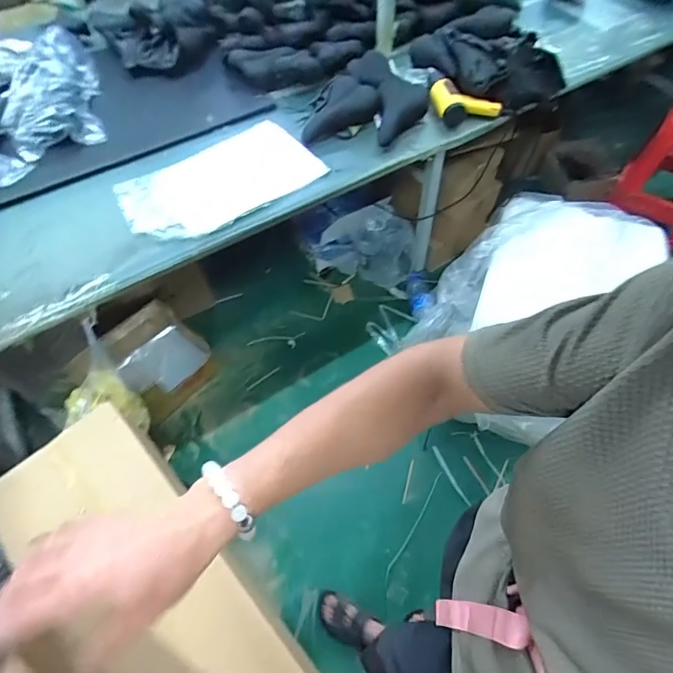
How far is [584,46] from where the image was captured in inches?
65.60

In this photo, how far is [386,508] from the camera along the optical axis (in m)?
1.444

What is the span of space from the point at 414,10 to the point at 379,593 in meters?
2.250

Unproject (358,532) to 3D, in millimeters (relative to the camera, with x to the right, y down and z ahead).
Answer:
(70, 626, 1414)

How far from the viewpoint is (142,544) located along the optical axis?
316mm

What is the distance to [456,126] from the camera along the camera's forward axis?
1390 millimetres

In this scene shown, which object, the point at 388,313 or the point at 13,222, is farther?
the point at 388,313

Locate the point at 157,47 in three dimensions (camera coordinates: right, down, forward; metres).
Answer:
(-0.596, -0.960, 1.476)

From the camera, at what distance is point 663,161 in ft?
6.489

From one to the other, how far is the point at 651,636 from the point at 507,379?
0.181 metres

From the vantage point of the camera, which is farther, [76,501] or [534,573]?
[76,501]

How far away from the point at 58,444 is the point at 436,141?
1278 mm

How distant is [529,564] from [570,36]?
2.043m

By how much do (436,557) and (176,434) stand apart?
979 millimetres

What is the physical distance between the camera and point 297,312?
1.865m

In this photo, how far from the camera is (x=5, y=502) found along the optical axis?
2.836ft

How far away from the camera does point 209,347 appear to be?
174.7 centimetres

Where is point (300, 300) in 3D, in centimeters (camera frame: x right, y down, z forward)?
(-15.3, -15.0, 187.1)

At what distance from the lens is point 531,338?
0.330 metres

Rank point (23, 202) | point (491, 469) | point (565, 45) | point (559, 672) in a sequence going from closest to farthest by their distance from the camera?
point (559, 672)
point (23, 202)
point (491, 469)
point (565, 45)

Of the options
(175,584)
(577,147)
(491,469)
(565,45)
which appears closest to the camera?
(175,584)

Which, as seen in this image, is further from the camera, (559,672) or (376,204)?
(376,204)

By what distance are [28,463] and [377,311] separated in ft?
4.438
